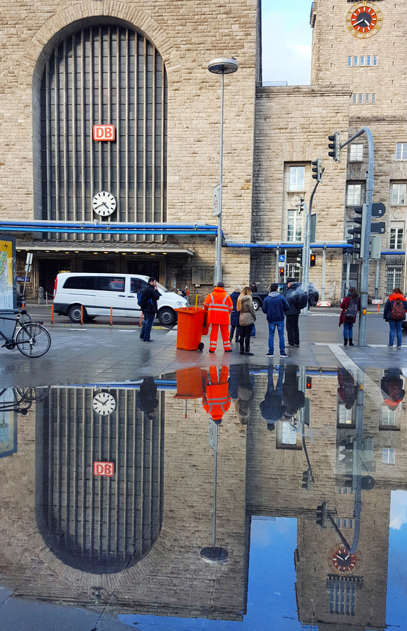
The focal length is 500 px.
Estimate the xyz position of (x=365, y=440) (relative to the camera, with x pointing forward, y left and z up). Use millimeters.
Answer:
(5963, -1895, -1461)

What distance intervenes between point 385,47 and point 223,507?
54029mm

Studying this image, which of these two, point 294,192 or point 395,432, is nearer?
point 395,432

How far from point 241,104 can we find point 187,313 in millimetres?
21444

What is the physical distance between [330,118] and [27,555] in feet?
107

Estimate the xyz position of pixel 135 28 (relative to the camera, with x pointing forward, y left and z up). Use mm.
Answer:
(30244, 4185, 17680)

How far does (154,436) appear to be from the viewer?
19.5 feet

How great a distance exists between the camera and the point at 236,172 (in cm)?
3016

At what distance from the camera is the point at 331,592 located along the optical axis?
322 cm

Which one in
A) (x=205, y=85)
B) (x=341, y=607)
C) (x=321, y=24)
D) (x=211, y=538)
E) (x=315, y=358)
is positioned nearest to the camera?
(x=341, y=607)

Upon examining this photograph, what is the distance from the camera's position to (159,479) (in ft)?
15.9

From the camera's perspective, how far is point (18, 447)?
5.51 meters

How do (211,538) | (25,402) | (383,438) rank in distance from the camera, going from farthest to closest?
(25,402), (383,438), (211,538)

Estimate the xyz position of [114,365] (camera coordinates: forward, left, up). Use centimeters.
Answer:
(1029, 182, -103)

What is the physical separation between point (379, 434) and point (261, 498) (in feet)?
7.90

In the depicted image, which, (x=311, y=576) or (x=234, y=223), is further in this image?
(x=234, y=223)

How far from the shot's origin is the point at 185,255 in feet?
103

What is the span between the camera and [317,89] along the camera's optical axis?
31.2m

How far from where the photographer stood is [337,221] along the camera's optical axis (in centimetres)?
3195

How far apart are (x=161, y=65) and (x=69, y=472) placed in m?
31.6

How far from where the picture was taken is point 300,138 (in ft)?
104

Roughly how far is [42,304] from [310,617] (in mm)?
29886

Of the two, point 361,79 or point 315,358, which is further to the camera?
point 361,79
